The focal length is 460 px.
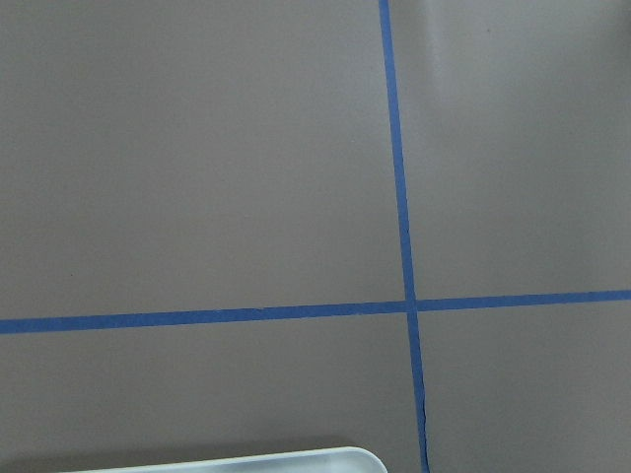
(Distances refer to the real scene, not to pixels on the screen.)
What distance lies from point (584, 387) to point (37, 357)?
1.537 feet

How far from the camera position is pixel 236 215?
38.0 cm

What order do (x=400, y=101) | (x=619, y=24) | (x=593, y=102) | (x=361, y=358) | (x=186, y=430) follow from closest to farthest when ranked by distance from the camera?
(x=186, y=430) < (x=361, y=358) < (x=400, y=101) < (x=593, y=102) < (x=619, y=24)

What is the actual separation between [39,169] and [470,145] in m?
0.379

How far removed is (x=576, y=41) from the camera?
51.4cm

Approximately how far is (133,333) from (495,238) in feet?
1.085

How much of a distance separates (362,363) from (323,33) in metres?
0.304

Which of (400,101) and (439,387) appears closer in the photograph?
(439,387)

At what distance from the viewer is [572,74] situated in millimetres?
503

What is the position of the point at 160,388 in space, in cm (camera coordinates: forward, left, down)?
(34.2, 11.6, 11.2)

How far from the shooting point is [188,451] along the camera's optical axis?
1.111ft

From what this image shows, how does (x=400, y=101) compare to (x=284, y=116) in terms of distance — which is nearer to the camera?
(x=284, y=116)

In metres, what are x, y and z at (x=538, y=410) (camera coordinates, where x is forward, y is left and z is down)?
(0.417, -0.203, 0.156)

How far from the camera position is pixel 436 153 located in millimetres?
440

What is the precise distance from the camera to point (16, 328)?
0.325m

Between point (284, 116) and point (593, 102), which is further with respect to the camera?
point (593, 102)

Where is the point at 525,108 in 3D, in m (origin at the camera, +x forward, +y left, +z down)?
(0.477, -0.218, -0.136)

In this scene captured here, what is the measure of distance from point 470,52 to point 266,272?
0.312 metres

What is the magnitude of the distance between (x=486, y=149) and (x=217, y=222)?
0.273 m

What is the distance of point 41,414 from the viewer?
0.320m

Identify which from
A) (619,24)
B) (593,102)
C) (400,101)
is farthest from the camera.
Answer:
(619,24)

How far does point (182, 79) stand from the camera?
39.0 centimetres

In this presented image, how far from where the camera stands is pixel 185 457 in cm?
33.7
